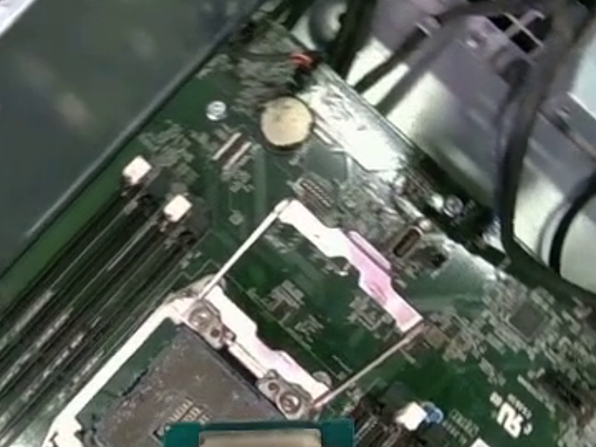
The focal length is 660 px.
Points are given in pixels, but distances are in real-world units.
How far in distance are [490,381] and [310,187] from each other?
0.104m

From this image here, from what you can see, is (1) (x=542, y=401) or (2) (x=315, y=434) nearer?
(2) (x=315, y=434)

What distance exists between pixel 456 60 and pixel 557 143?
0.056 metres

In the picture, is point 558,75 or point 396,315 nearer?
point 558,75

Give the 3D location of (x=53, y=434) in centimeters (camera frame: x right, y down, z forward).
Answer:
(-9.3, 8.0, 23.9)

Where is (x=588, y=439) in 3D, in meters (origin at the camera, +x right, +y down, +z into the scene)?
(0.113, 0.085, 0.268)

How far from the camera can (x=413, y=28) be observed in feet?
0.964

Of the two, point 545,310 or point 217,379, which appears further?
point 545,310

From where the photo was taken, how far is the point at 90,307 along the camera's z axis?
24.3 centimetres

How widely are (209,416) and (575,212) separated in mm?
168

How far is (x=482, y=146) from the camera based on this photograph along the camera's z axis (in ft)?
0.946

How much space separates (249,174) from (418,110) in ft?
0.263

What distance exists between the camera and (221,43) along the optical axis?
0.263 meters

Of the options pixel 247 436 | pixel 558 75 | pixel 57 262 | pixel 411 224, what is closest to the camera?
pixel 247 436

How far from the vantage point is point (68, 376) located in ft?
0.794

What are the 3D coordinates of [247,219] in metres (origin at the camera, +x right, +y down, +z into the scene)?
(-0.020, -0.001, 0.259)

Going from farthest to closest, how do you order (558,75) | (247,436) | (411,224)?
(411,224)
(558,75)
(247,436)

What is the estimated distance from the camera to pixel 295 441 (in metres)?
0.155

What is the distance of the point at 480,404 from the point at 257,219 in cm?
11.3

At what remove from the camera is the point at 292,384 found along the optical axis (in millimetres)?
248

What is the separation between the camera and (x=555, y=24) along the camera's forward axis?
21.0 cm

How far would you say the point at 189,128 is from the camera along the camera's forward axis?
260 mm

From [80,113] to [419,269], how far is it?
14.3cm
